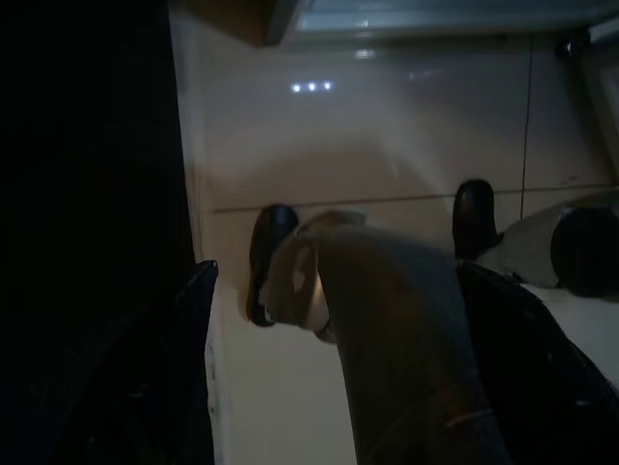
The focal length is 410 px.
Operator: Does the spot at pixel (573, 50) sit beyond the 100 cm mark from the camera? (Y/N)
Robot: N
Operator: What's the distance to the spot at pixel (465, 203) from the camera position, in cm? Roughly is fine. Use a full sentence.
Robot: Relative to the camera, the spot at pixel (465, 203) sits at a depth of 68 cm.
Operator: At what distance from the camera does the spot at pixel (507, 246) appear, in cm? Roughly is fine. Use a full sentence.
Robot: The z-distance from the camera to the spot at pixel (507, 246) is 55 cm.
Operator: need distance the spot at pixel (507, 246) to the spot at pixel (207, 102)
I need it in cm. Roughly is fine. Use a full sentence.
Robot: distance from the spot at pixel (507, 246) to the spot at pixel (207, 102) is roughly 47 cm
